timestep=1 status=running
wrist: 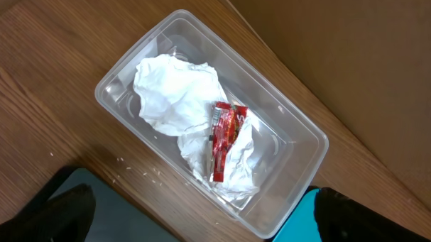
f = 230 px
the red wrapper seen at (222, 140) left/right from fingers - Right by 1.1 in
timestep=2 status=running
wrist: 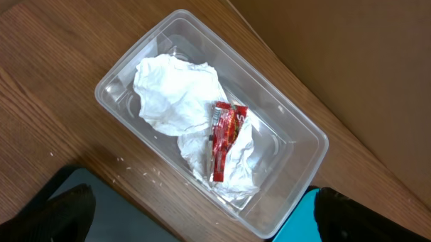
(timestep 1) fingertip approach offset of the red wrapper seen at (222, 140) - 10.2 in
